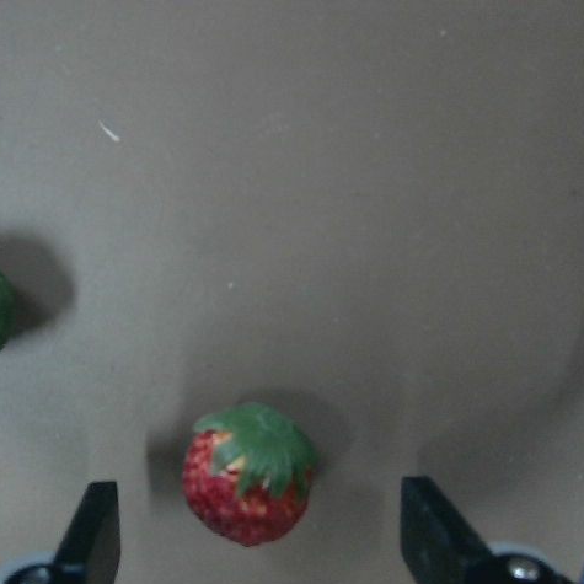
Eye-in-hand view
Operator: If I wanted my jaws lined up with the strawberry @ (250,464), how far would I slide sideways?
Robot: 0.004 m left or so.
